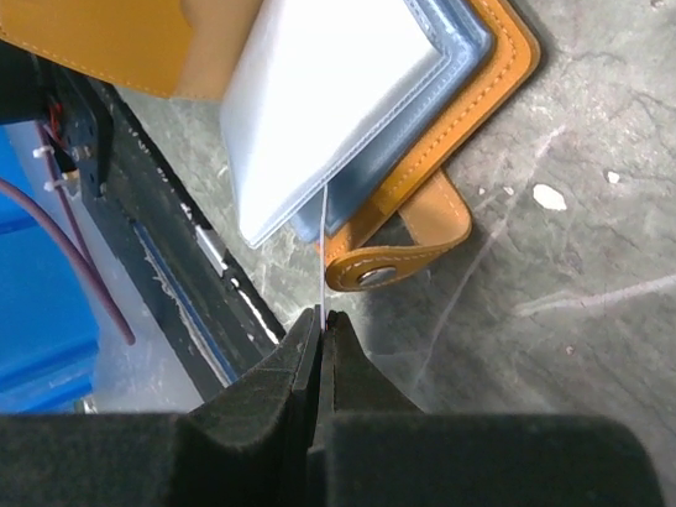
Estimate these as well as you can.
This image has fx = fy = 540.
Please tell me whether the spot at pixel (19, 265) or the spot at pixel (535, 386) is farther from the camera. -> the spot at pixel (19, 265)
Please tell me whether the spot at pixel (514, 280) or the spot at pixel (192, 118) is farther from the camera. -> the spot at pixel (192, 118)
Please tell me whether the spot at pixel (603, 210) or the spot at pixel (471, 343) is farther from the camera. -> the spot at pixel (471, 343)
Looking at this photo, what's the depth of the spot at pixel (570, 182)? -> about 117mm
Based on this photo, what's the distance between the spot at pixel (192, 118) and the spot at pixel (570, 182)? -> about 184mm
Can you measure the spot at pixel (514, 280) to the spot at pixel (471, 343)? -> about 27mm
